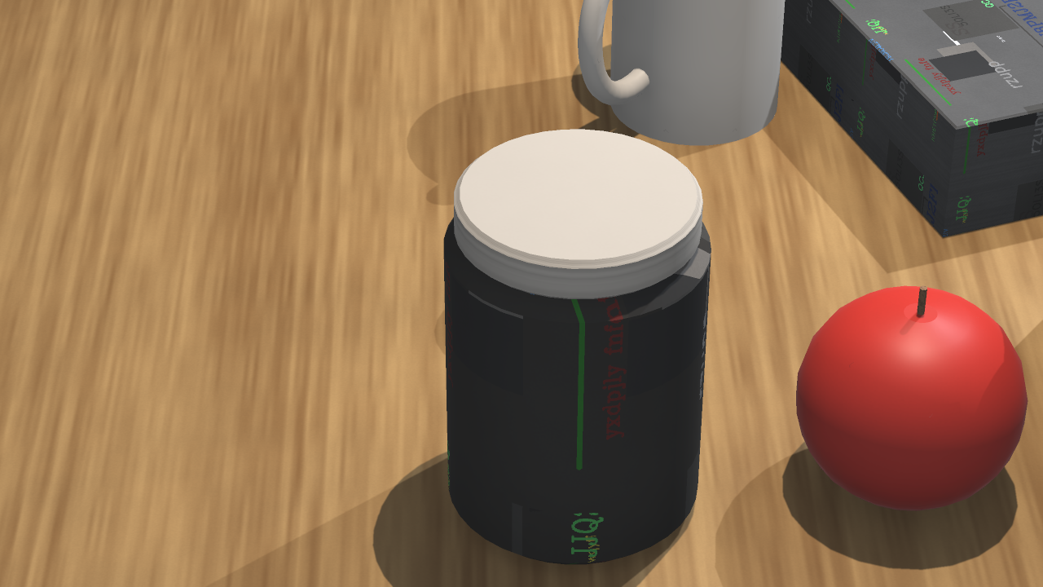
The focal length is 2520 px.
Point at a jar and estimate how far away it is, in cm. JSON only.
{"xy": [575, 345], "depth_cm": 78.3}
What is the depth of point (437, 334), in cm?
94.9
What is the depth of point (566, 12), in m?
1.149
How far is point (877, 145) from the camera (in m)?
1.039
